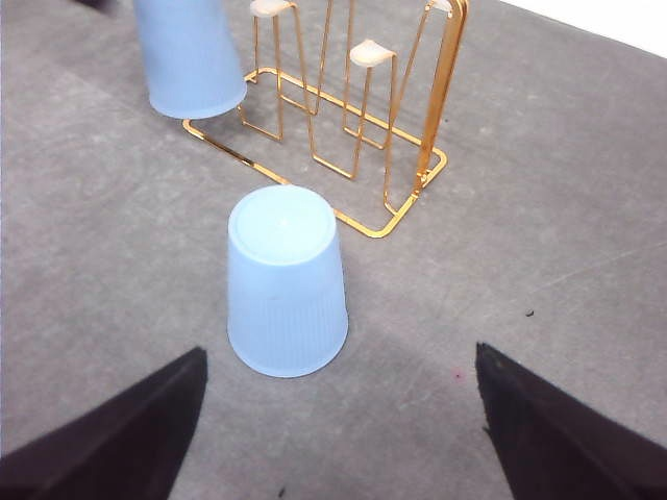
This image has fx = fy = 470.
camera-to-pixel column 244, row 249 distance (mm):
239
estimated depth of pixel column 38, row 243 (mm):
361
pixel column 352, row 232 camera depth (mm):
388
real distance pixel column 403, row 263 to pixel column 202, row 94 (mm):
211
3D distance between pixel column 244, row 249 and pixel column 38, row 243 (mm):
219
